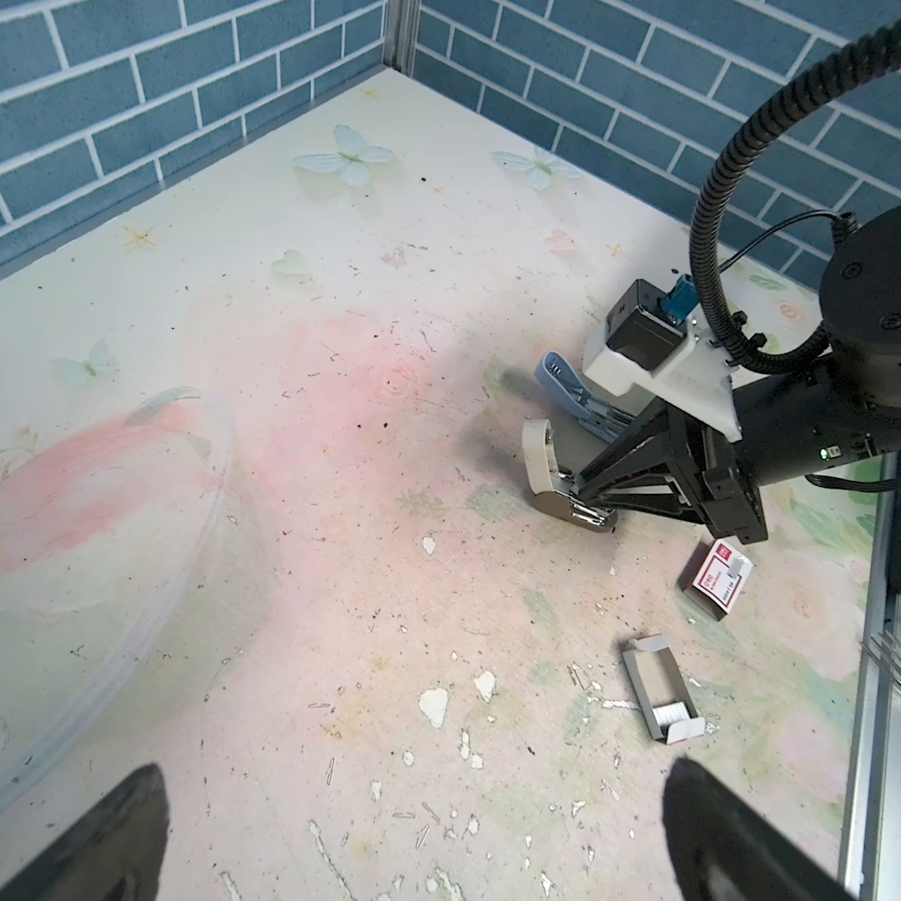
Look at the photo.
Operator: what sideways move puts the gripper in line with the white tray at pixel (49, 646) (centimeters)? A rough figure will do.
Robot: left 21 cm
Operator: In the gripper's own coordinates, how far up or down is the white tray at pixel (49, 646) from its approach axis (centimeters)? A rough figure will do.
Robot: down 12 cm
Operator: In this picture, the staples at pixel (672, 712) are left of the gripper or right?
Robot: right
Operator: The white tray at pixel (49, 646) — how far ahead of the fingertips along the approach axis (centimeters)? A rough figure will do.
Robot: 16 cm
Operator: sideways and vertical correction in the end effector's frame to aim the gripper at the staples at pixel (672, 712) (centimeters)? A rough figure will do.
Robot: right 17 cm, down 17 cm
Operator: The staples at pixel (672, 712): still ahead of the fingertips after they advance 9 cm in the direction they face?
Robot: yes
